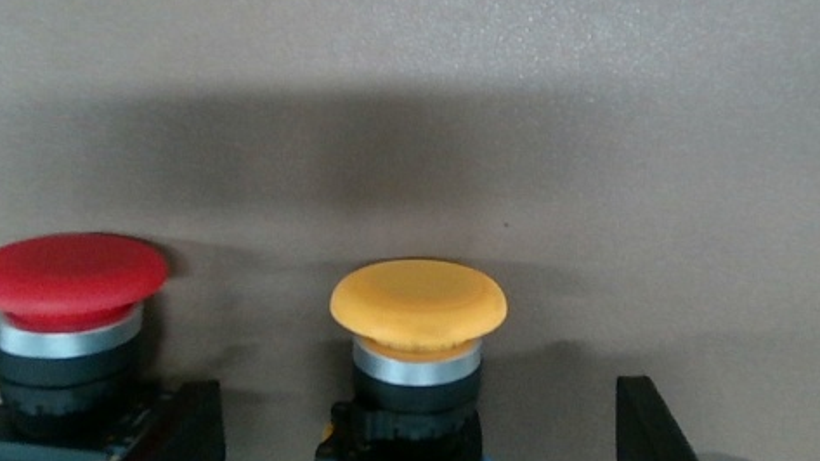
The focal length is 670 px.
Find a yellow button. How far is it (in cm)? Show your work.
Position in the image: (422, 307)
Endpoints: (331, 309), (505, 309)
Size in pixels = 505 - 331 = 174 px
Physical size ≈ 3.9 cm
Depth = focal length × physical size / size in pixels = 670 × 3.9 / 174 = 15.0 cm
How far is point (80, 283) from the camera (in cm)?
14.6
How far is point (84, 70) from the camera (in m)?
0.163
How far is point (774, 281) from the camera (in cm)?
17.3
